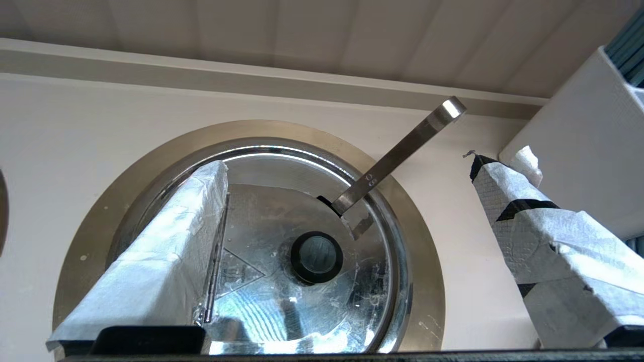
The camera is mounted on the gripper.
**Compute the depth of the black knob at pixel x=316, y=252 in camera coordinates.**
Looks like 0.267 metres.

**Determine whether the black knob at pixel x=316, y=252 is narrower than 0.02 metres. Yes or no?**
no

